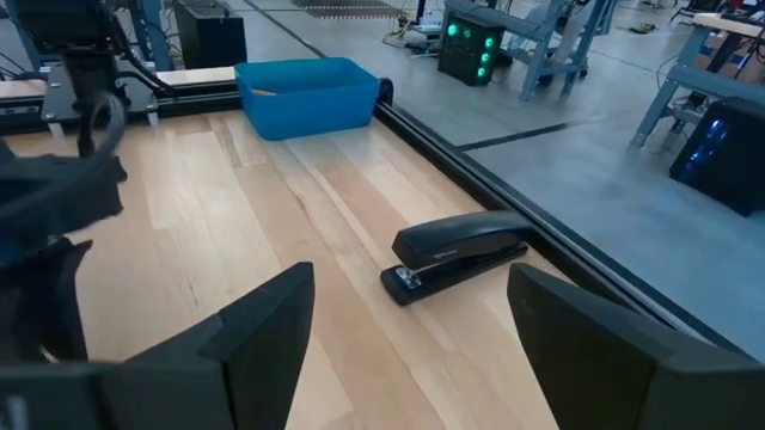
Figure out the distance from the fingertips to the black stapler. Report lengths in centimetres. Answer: about 22.1 centimeters
